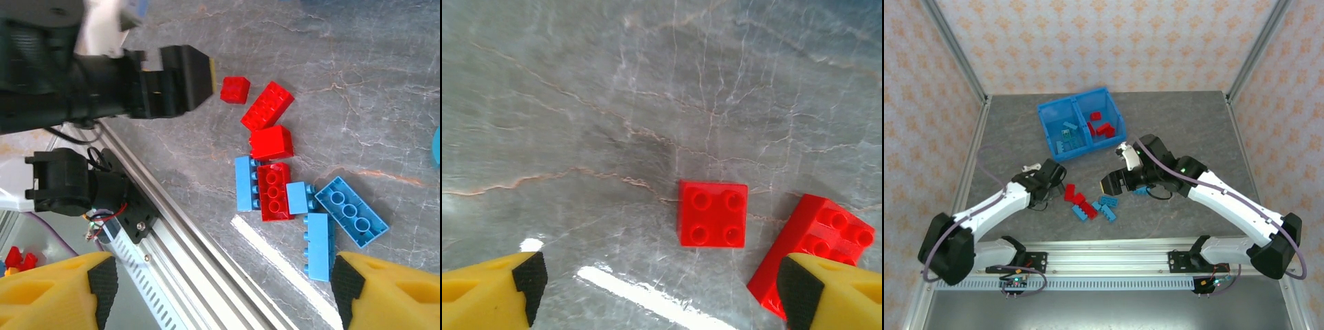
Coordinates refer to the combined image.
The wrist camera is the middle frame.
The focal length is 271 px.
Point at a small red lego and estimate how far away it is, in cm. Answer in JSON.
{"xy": [712, 213], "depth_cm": 12.8}
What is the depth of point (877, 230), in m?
0.16
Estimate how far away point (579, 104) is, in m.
0.14
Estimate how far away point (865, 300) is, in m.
0.06
